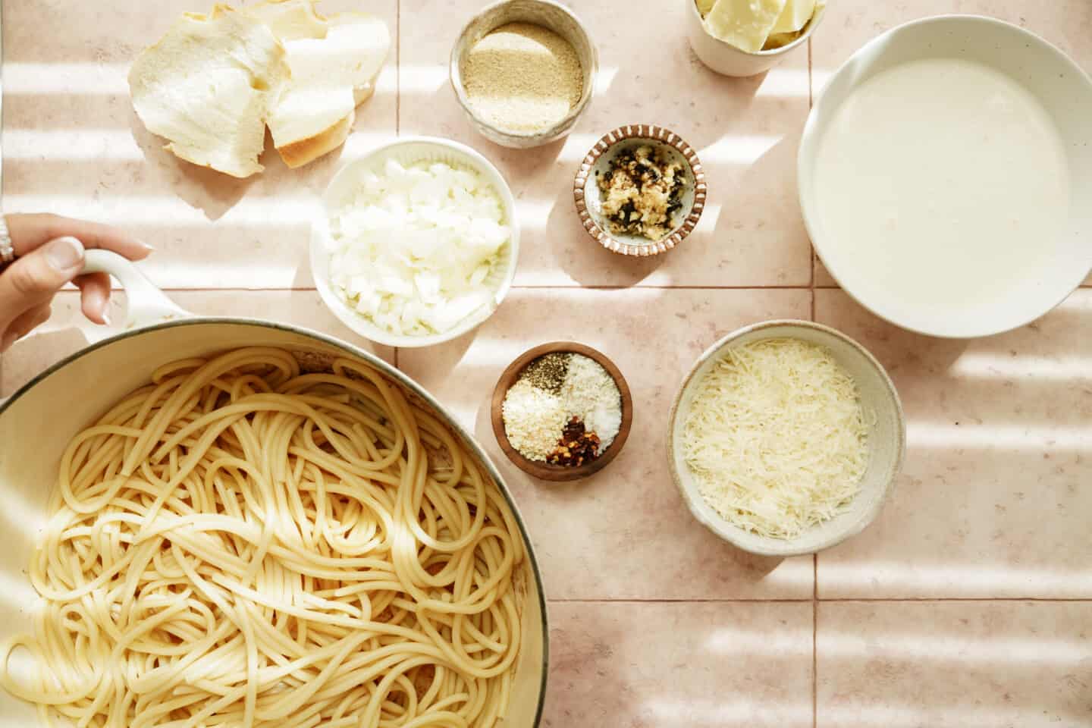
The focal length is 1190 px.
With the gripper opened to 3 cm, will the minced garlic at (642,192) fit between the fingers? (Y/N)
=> N
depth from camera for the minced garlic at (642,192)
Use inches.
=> 23.3 in
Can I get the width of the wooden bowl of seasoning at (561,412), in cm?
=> 7.1 cm
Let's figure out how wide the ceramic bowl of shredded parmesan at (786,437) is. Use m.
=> 0.117 m
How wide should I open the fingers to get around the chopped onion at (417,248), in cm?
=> 9.0 cm
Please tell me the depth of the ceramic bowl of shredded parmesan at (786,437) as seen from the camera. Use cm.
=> 58.4 cm
